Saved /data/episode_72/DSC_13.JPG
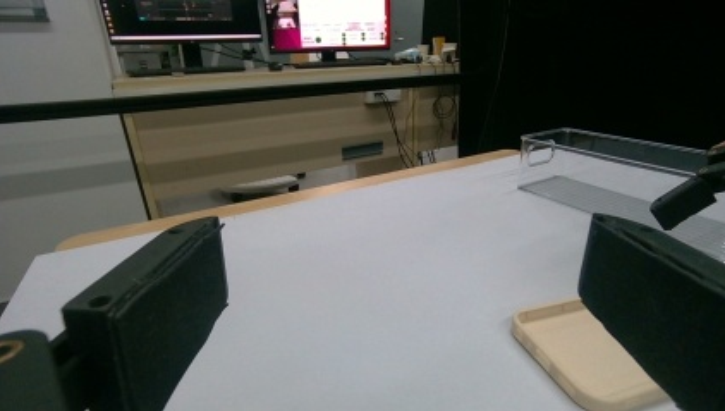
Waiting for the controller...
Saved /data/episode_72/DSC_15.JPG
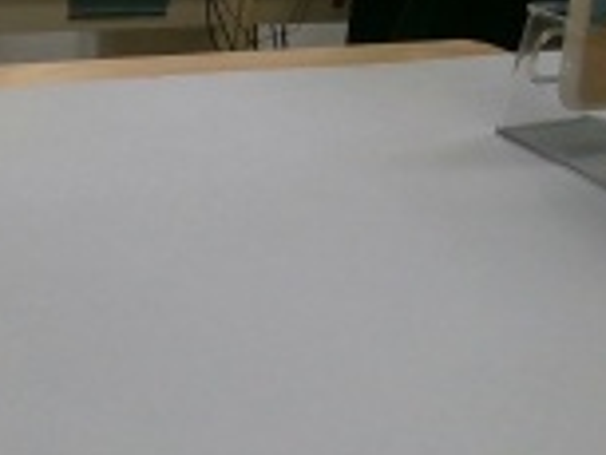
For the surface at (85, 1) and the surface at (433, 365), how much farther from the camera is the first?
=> 1281 mm
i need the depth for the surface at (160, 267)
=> 315 mm
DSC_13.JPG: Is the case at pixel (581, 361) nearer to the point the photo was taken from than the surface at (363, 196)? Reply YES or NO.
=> YES
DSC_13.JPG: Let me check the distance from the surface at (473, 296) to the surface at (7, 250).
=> 1517 mm
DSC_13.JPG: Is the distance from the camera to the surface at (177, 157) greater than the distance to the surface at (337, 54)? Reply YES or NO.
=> NO
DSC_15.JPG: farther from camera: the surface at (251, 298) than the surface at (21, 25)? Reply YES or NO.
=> NO
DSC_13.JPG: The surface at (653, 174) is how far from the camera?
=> 391 mm
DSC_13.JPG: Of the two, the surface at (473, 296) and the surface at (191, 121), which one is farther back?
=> the surface at (191, 121)
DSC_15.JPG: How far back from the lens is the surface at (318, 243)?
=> 357 mm
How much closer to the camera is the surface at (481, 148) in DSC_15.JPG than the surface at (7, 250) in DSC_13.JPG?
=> 692 mm
